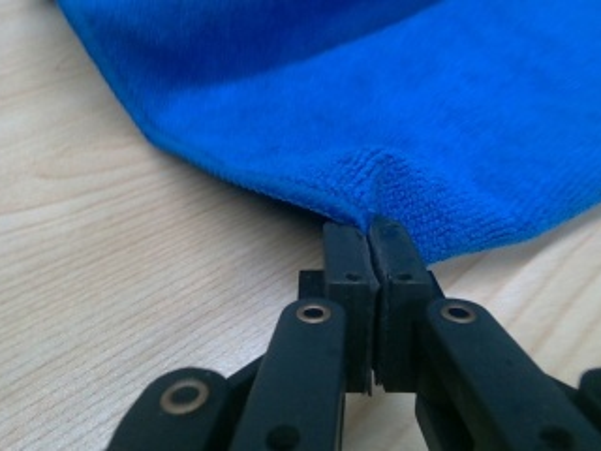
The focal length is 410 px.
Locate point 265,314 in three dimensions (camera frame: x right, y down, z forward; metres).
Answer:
(-0.010, 0.025, 0.114)

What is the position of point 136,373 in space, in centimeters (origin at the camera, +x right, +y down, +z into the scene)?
(-4.2, 3.8, 10.6)

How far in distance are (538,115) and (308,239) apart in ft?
0.349

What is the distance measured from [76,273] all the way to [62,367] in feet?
0.088

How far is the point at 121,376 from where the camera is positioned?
4.15 inches

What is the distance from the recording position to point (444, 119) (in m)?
0.147

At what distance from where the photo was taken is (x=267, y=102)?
15.2cm

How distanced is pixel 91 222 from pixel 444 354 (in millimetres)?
113

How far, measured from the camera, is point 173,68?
141 millimetres

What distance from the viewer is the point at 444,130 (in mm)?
142

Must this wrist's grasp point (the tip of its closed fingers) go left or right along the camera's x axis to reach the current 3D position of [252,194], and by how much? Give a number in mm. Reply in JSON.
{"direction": "left", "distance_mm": 30}

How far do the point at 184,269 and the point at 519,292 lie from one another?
9.9cm

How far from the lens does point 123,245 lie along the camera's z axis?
12.5 cm

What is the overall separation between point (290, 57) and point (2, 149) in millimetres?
110

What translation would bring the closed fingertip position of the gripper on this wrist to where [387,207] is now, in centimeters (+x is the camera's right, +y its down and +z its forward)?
(0.8, -1.1, -0.4)

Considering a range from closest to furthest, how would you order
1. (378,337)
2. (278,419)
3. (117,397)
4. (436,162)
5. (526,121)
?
(278,419) → (378,337) → (117,397) → (436,162) → (526,121)

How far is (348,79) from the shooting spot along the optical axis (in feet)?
0.530

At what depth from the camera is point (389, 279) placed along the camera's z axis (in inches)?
2.95

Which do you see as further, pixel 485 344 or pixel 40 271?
pixel 40 271

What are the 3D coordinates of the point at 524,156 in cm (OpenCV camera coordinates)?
(7.5, -2.3, 13.2)

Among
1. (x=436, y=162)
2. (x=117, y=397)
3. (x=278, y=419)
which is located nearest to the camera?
(x=278, y=419)

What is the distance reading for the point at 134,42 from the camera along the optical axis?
12.8 centimetres

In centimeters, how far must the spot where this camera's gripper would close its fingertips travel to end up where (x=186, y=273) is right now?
5.0

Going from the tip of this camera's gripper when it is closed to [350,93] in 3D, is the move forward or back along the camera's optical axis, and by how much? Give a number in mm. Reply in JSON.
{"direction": "forward", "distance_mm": 45}

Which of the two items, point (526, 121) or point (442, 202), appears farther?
point (526, 121)

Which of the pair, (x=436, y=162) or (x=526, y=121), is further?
(x=526, y=121)

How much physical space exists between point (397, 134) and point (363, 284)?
0.079m
